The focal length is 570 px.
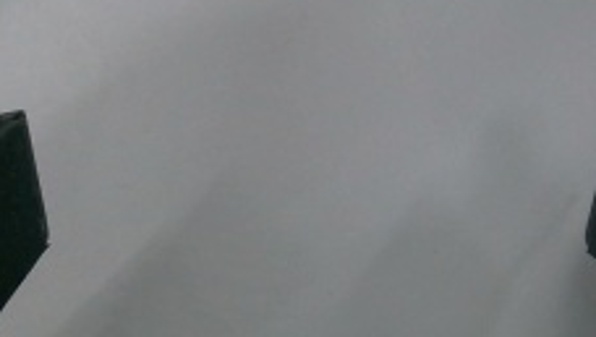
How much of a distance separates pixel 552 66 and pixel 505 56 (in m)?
0.01

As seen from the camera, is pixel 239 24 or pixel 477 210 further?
pixel 239 24

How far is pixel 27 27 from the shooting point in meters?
0.15

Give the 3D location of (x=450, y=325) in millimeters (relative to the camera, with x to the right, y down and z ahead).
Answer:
(30, 31, 113)

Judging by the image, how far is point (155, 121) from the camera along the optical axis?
0.442 feet

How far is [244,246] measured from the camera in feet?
0.40

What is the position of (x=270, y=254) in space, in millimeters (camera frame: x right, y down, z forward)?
(-6, 18, 121)

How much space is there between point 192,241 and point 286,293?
23mm

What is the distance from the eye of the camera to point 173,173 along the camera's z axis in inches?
5.08

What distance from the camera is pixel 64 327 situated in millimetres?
117

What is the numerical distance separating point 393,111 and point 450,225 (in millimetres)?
29

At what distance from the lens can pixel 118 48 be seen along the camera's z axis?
14.3 centimetres

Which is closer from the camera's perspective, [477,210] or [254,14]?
[477,210]

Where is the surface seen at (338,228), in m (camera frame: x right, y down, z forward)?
(0.008, 0.013, 0.122)

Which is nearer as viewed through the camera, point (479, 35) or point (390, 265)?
point (390, 265)

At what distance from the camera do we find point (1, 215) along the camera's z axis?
7.8cm

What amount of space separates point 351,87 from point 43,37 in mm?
82

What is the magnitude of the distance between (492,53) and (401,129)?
30 mm

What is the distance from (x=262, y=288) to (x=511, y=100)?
70 mm

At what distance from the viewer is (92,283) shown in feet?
0.40

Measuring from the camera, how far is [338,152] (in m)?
0.13
